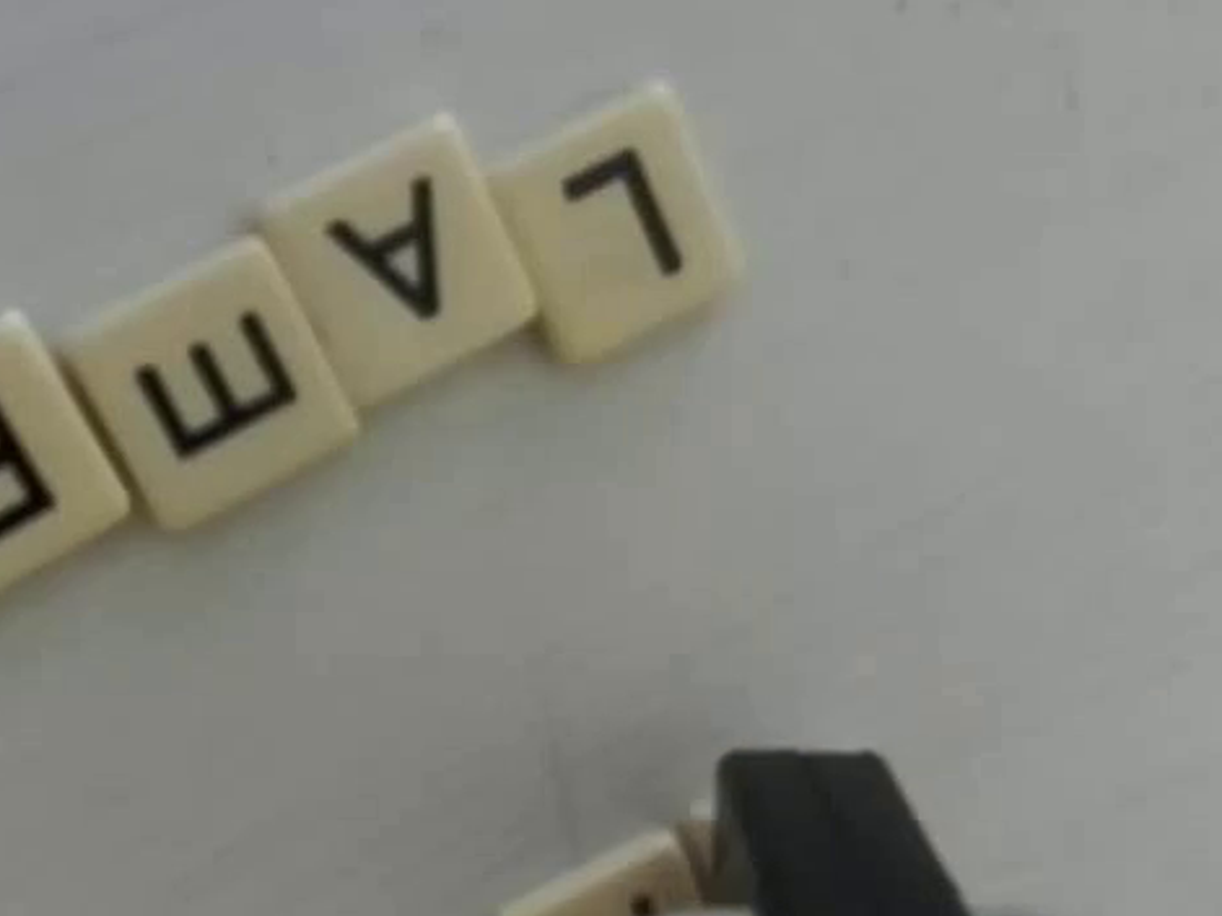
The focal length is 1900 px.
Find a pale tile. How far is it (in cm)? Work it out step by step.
Location: (203, 369)
Edge pixels: (156, 286), (266, 489)
Span in the image = sqrt((266 - 156)**2 + (489 - 286)**2) = 231 px
Physical span ~ 1.9 cm
Distance = focal length * physical span / span in the image = 1900 * 1.9 / 231 = 15.6 cm
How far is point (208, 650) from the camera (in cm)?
16.1
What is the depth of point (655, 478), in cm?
17.2
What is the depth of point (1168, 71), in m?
0.18
